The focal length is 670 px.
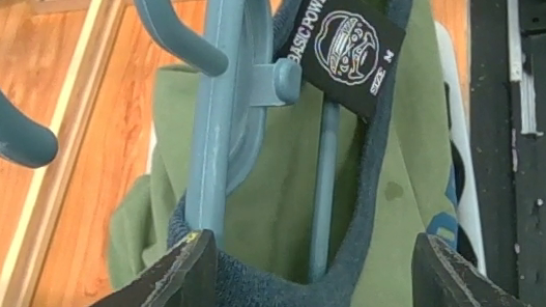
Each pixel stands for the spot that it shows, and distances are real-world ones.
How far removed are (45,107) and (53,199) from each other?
0.467 feet

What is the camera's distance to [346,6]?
231mm

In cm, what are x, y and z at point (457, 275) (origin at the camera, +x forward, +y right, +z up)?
(11.2, 3.2, -2.1)

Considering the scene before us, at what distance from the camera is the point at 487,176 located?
1.896 feet

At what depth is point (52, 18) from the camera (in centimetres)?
89.5

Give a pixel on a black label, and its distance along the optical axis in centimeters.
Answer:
(340, 45), 23.1 centimeters

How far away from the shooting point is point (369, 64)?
0.784ft

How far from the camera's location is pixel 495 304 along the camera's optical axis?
0.328 ft

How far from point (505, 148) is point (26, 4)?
0.661m

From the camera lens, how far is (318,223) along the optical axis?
0.227m

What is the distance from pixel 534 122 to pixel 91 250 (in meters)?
0.453

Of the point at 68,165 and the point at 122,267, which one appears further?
the point at 68,165

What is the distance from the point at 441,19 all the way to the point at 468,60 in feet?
0.194

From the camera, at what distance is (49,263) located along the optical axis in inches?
28.32

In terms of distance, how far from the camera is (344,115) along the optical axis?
237mm

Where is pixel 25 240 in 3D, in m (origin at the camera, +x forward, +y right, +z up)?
(0.707, -0.253, -0.089)
